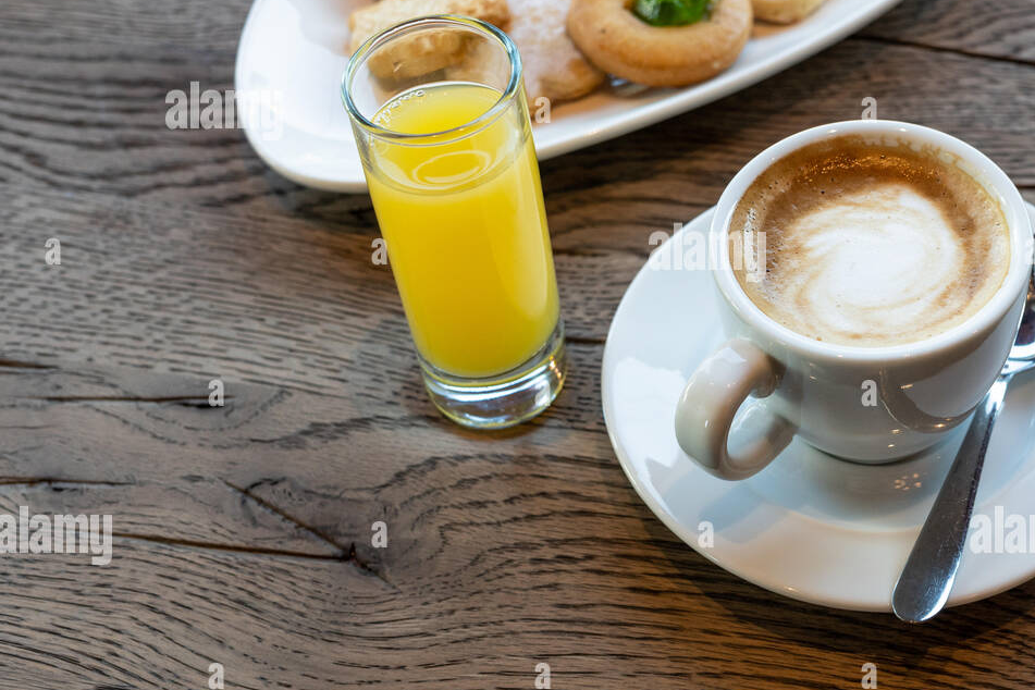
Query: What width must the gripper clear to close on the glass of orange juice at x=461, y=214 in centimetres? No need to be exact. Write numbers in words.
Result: four centimetres
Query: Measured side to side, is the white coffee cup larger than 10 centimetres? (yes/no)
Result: no
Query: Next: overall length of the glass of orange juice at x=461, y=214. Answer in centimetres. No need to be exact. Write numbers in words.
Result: eleven centimetres
